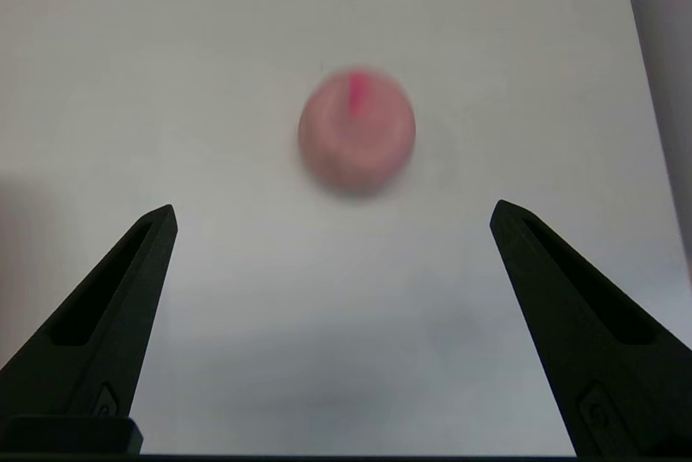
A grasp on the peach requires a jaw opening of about 6.6 centimeters.
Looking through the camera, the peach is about 20.9 centimeters away.
